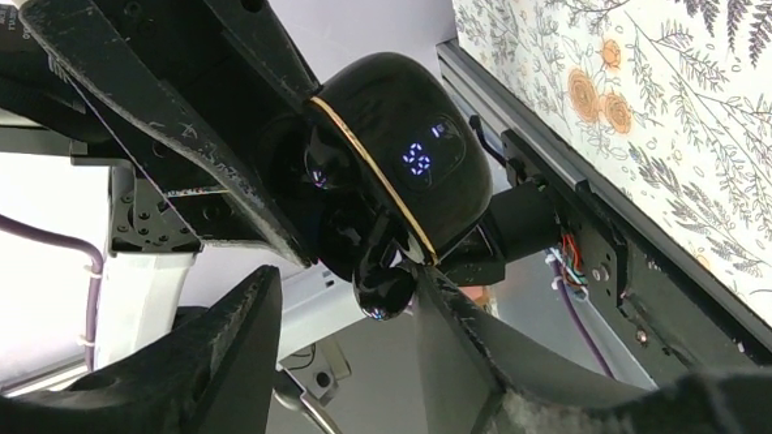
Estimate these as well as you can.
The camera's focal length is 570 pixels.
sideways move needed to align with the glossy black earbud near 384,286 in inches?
right 0.4 inches

